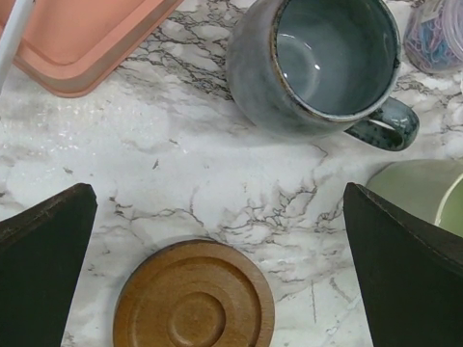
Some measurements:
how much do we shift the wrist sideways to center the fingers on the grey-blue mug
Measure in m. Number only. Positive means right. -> 0.065
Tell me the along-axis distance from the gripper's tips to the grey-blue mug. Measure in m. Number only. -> 0.161
